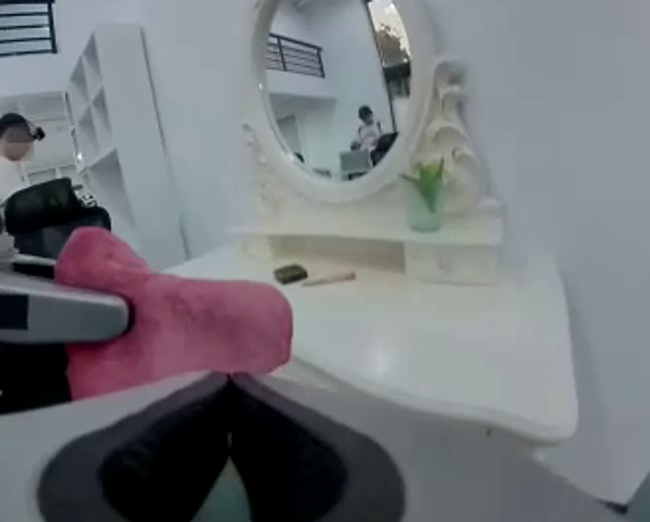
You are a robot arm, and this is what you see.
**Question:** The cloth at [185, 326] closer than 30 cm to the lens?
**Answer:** Yes

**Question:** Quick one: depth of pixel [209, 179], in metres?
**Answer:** Estimated at 1.175 m.

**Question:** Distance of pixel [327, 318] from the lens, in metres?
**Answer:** Around 0.544 m.

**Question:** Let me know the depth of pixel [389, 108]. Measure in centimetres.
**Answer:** The camera is 69.4 cm from pixel [389, 108].

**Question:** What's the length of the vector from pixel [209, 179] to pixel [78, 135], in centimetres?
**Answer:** Just about 121.5 cm.

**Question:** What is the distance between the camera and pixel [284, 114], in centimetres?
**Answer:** The camera is 85.3 cm from pixel [284, 114].

